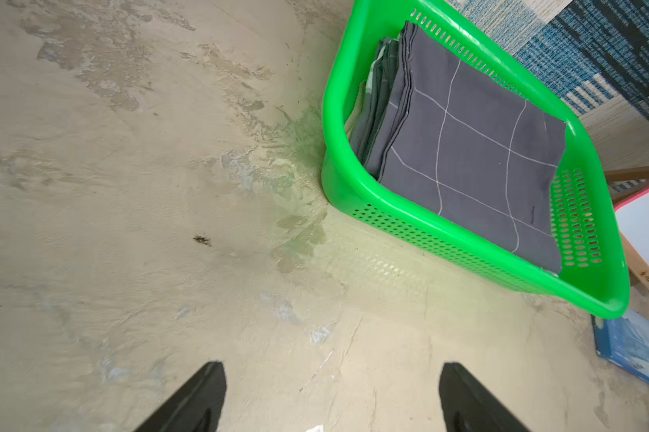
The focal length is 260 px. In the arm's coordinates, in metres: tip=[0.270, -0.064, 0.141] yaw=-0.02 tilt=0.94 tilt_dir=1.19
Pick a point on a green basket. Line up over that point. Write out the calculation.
Green basket: pixel (591, 283)
Going straight down, the gripper lands at: (264, 358)
Gap right in the picture ~ 0.345 m
Gap up in the picture ~ 0.068 m
Picture right, in the arm's axes = (cos(yaw), sin(yaw)) = (cos(-0.02), sin(-0.02)) = (1.000, -0.020)
Picture up, in the arm's axes = (-sin(yaw), cos(yaw)) = (0.020, 1.000)
Move = gap right * picture right + gap up * picture up = 0.345 * (1.000, -0.020) + 0.068 * (0.020, 1.000) = (0.346, 0.061) m
New position = tip + move = (0.270, -0.064) + (0.346, 0.061) = (0.616, -0.003) m
Distance to move = sqrt(0.346**2 + 0.061**2) = 0.351 m
Lined up before the move (within 0.02 m)? 0.351 >= 0.02, so no
